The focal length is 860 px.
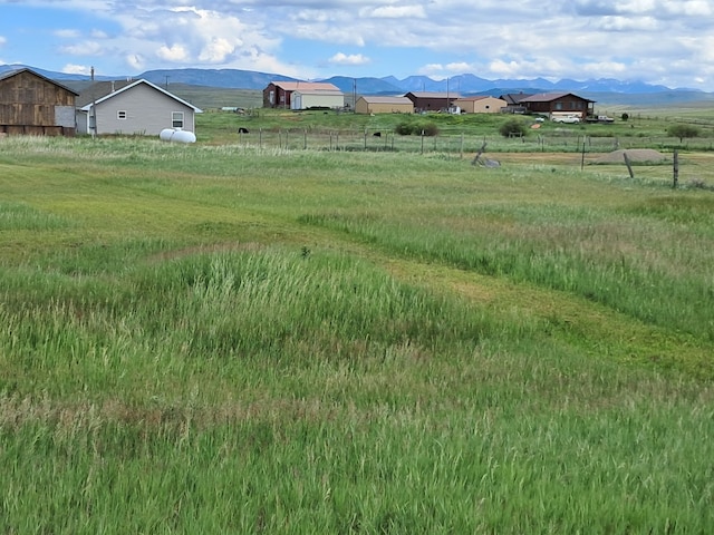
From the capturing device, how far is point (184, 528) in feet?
13.0

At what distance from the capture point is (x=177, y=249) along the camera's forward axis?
13.9 m

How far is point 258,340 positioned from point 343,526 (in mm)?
4862

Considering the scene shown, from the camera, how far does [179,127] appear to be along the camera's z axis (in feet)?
222

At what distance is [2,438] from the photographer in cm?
517

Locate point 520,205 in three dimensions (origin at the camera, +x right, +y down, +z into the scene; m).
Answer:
(4.28, -1.62, 22.41)

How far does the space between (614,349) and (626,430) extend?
384 centimetres

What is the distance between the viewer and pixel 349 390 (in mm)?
7023

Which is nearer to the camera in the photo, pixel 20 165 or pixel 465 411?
pixel 465 411

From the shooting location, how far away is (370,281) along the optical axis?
34.8 ft

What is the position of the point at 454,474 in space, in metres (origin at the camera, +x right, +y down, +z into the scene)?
(0.53, 1.13, 4.67)

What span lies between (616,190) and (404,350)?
951 inches

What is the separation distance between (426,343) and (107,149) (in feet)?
134

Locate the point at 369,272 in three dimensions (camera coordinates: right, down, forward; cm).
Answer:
(17, 6, 1105)

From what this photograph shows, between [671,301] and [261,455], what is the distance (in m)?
8.01

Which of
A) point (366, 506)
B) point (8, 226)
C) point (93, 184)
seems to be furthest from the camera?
point (93, 184)

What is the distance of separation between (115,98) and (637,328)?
59.9 metres

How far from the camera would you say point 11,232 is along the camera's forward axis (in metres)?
16.2

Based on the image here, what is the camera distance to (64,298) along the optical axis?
985 cm

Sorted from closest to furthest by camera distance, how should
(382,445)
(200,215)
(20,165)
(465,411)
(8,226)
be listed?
(382,445) < (465,411) < (8,226) < (200,215) < (20,165)

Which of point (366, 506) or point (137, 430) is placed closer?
point (366, 506)

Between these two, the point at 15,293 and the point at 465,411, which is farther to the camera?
the point at 15,293

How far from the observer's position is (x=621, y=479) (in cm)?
481
